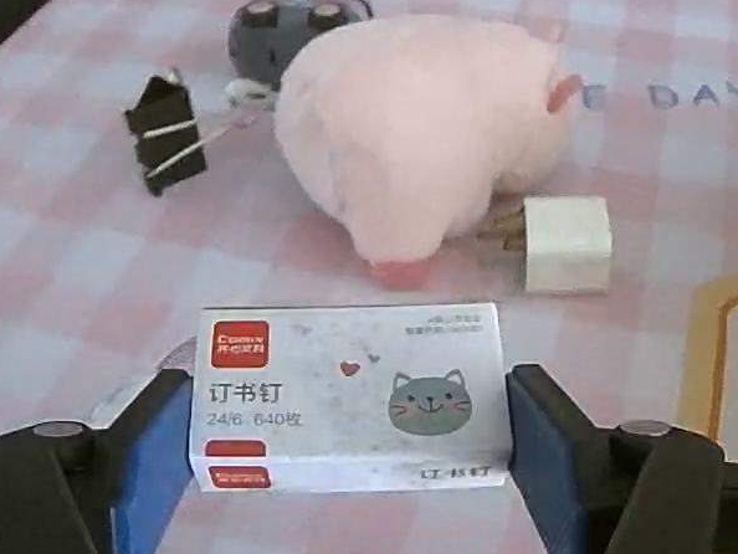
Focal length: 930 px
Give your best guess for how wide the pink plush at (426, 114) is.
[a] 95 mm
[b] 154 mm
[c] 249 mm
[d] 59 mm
a
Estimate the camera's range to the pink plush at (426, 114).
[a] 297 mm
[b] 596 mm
a
